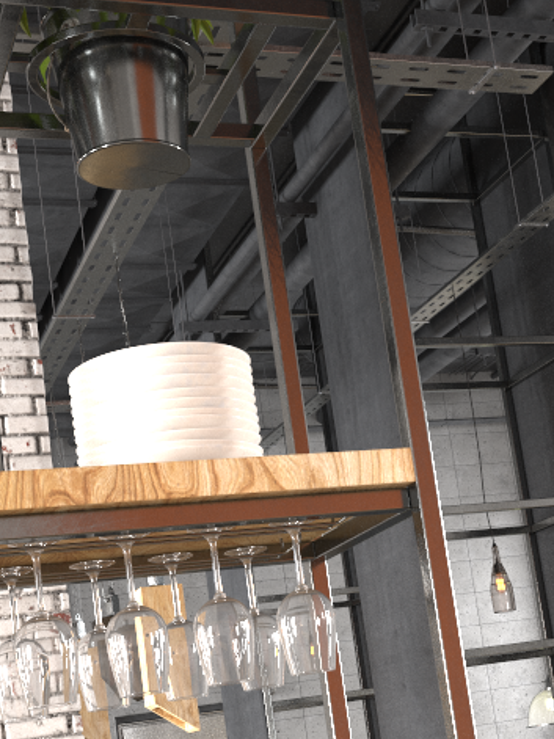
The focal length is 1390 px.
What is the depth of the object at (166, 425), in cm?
256.4
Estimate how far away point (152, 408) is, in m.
2.547
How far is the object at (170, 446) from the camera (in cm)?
255.8
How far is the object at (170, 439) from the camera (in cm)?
256.2
